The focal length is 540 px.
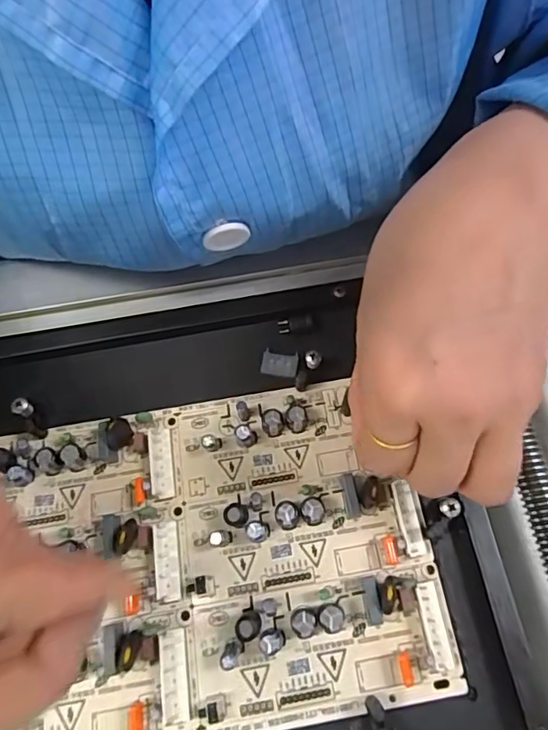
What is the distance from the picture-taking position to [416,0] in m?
0.180

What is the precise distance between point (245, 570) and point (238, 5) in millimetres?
214

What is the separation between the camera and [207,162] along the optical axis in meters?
0.192

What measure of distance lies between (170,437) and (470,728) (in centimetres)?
17.0

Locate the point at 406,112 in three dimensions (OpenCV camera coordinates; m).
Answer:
(0.054, -0.103, 0.209)

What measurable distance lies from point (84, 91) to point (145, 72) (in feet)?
0.074

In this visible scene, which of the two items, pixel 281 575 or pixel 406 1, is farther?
pixel 281 575

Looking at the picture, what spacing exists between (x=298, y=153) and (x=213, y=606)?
0.189 meters

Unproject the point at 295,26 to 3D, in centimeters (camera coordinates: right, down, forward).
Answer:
(0.7, -11.6, 17.5)

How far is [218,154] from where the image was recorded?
0.191 meters

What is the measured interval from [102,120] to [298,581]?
0.652 feet

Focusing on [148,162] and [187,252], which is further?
[187,252]

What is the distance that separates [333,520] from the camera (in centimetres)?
24.5

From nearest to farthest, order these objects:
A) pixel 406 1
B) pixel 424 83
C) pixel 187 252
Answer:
pixel 406 1
pixel 424 83
pixel 187 252

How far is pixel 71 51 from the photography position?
6.31 inches

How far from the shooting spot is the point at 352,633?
0.749 ft

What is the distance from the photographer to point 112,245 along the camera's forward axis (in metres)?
0.227

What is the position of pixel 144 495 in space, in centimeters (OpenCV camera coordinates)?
(-5.7, 5.7, 24.5)

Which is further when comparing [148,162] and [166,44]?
[148,162]

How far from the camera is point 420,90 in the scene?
204 millimetres

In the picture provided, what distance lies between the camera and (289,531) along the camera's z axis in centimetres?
24.4

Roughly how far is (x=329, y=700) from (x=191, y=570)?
0.245 ft

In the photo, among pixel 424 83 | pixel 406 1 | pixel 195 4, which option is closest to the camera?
pixel 195 4
